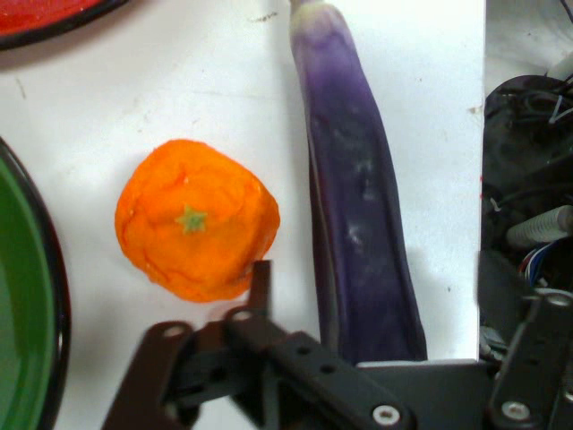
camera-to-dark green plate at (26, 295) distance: 21.0 cm
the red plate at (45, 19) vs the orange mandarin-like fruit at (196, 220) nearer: the orange mandarin-like fruit
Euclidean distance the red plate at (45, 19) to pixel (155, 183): 9.6 cm
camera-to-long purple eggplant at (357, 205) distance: 20.0 cm
